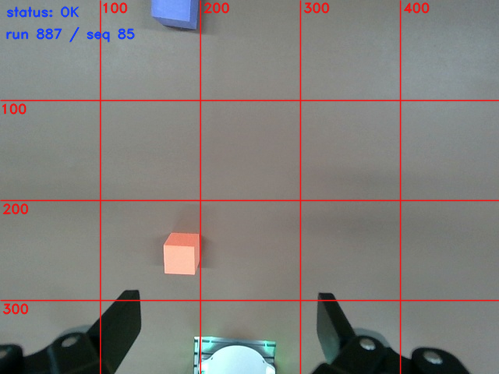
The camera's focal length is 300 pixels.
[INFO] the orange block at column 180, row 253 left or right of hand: Left.
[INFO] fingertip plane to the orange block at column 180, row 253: 0.414 metres.
